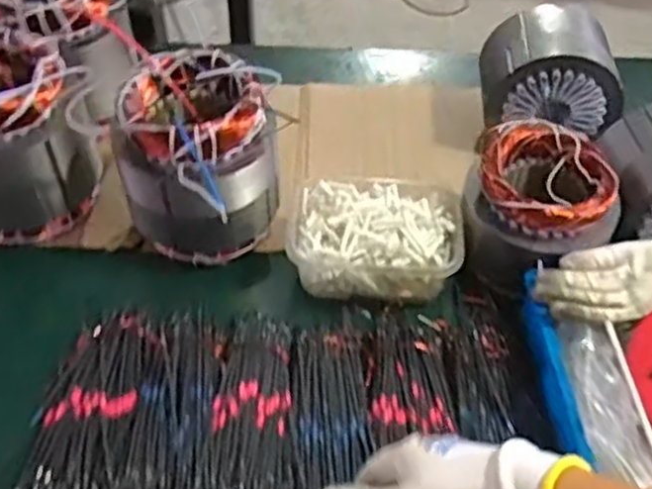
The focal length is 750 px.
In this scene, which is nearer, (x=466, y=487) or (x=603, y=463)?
(x=466, y=487)

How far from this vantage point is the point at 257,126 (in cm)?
71.1

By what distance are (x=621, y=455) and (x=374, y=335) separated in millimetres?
250

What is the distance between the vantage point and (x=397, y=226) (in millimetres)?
738

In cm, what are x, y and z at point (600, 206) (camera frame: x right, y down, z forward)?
(26.4, -3.7, 70.3)

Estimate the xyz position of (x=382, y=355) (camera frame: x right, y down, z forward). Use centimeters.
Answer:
(5.3, 10.4, 69.3)

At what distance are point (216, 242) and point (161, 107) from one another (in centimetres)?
14.6

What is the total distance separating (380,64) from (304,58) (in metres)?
0.11

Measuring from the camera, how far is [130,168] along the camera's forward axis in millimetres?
713

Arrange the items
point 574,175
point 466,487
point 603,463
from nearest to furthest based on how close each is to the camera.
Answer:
point 466,487, point 603,463, point 574,175

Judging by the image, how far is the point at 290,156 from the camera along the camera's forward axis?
3.037ft

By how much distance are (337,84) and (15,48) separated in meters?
0.42

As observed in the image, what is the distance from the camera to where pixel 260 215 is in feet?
2.49

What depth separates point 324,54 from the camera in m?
1.02

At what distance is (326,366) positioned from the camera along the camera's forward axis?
2.231ft

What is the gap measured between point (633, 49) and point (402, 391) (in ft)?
7.88

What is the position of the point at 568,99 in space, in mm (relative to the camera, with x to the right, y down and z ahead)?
(278, -167, 841)

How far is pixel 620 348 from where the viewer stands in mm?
607

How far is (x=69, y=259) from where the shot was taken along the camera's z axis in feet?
2.64

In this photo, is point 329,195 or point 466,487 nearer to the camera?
point 466,487

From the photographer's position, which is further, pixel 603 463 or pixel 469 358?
pixel 469 358

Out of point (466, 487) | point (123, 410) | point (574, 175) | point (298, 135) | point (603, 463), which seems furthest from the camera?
point (298, 135)

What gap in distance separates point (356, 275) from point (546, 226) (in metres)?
0.19
